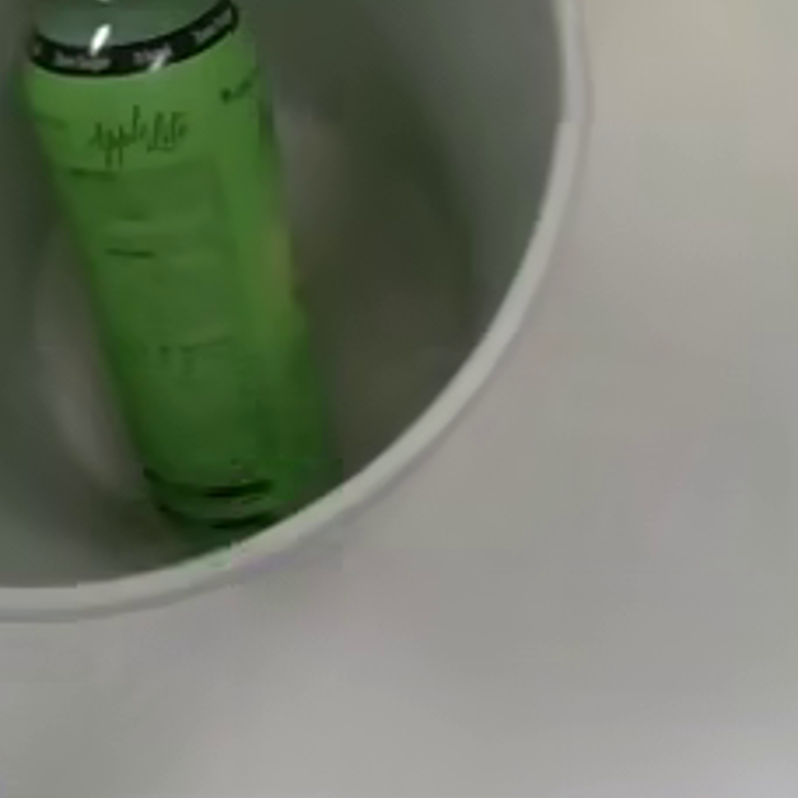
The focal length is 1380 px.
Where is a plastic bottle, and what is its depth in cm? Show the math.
Pixel: (173, 260)
Endpoints: (64, 218), (277, 159)
Apparent span = sqrt((277 - 64)**2 + (218 - 159)**2) = 221 px
Real span ~ 5.9 cm
Distance from the camera = focal length * real span / apparent span = 1380 * 5.9 / 221 = 36.8 cm
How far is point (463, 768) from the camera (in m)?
0.459
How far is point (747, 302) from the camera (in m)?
0.493
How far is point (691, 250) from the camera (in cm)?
49.7
